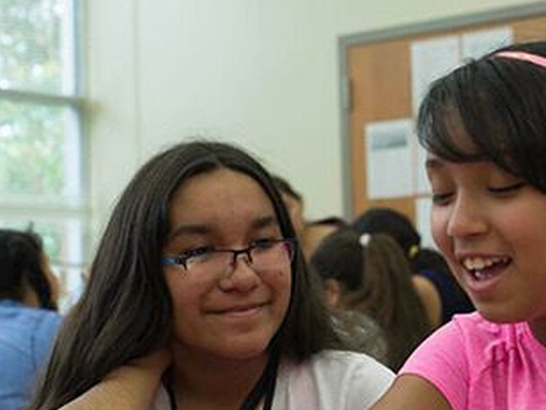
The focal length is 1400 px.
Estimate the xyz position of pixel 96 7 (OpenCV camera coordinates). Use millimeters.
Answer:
(-916, -1025, 7413)

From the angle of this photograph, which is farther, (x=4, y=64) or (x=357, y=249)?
(x=4, y=64)

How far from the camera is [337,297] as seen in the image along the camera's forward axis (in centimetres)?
351

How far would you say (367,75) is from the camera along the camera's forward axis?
6298 mm

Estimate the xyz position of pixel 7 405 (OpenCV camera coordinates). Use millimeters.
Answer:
(-673, 511, 3596)

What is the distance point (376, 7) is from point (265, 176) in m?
4.40

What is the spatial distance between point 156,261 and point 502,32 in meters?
4.13

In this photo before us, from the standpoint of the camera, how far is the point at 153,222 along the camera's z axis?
1908mm

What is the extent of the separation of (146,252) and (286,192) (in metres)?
1.32

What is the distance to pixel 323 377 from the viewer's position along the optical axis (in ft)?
6.38

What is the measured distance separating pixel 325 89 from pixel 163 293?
15.2 feet

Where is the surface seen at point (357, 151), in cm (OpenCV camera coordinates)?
(38, -24, 631)

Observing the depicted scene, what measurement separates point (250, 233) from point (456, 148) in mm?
564

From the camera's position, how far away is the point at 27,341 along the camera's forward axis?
3.65 m

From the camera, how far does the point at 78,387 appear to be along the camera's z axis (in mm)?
1905

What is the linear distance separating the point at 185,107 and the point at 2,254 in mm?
3065

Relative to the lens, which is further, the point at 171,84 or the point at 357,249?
the point at 171,84

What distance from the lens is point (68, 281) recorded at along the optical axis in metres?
7.04

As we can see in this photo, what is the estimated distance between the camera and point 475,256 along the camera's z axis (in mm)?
1411

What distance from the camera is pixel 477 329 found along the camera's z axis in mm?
1529

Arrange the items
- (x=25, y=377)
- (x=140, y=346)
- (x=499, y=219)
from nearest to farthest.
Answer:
(x=499, y=219) → (x=140, y=346) → (x=25, y=377)

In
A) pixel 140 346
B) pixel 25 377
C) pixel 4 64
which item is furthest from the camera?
pixel 4 64

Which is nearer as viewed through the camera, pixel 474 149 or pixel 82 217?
pixel 474 149
